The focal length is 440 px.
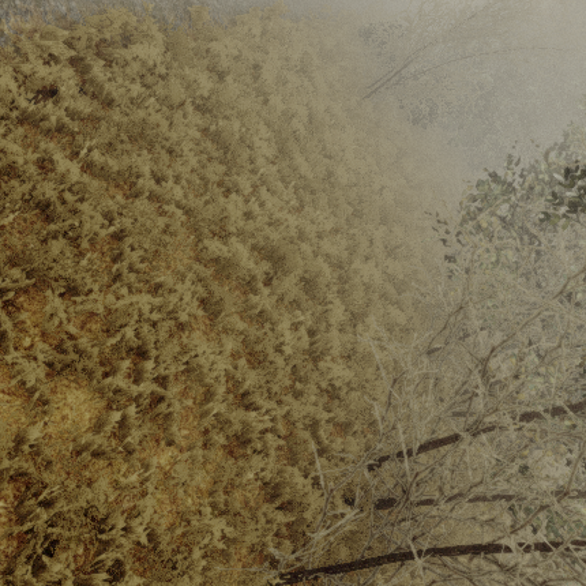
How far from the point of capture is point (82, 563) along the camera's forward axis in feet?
14.5

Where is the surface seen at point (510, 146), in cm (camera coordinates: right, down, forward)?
(1459, -986, 2730)

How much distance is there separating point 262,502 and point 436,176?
18.8 m

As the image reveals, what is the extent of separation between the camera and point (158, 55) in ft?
25.0

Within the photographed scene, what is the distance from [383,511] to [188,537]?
11.7 ft

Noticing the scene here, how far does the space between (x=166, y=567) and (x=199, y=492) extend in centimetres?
99

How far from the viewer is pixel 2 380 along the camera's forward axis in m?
4.45

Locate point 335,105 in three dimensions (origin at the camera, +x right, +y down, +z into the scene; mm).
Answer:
(1445, -6260, 13736)

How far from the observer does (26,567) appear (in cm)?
393

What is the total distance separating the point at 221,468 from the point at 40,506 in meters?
2.07

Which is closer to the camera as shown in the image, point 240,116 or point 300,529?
point 300,529

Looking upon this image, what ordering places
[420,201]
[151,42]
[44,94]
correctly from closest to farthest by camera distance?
[44,94], [151,42], [420,201]

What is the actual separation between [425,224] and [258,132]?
9.17 metres

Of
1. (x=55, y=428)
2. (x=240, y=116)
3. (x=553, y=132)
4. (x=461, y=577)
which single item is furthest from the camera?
(x=553, y=132)

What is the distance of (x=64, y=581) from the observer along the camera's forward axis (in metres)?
4.27

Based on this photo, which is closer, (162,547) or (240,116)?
(162,547)

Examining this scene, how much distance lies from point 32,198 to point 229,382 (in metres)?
3.44

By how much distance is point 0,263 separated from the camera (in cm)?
450

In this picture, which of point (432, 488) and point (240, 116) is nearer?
point (432, 488)

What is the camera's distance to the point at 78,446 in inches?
182

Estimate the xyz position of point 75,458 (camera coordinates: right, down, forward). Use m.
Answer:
(-2.11, 1.58, 4.68)

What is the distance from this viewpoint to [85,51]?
20.5 ft
